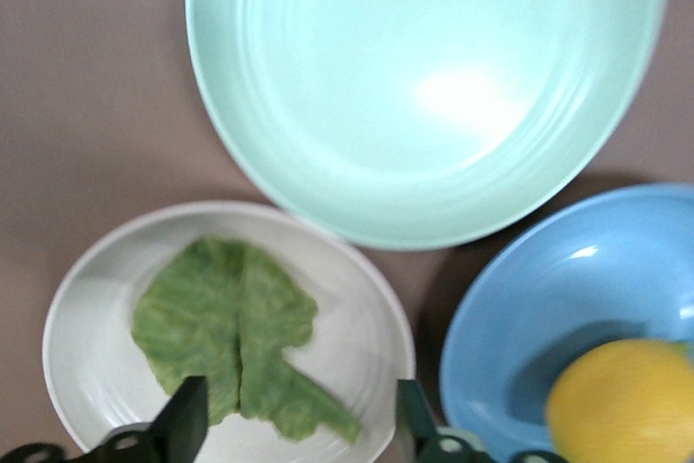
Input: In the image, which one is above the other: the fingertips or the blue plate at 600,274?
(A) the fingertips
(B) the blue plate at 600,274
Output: B
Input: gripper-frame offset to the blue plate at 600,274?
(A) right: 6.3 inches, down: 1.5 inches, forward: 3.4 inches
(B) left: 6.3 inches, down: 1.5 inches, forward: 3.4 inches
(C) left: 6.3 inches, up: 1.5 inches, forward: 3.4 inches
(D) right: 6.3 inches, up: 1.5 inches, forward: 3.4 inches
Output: D
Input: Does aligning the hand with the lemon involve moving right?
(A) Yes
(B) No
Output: A
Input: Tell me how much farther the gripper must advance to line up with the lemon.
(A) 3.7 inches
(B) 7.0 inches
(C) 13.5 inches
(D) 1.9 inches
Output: D
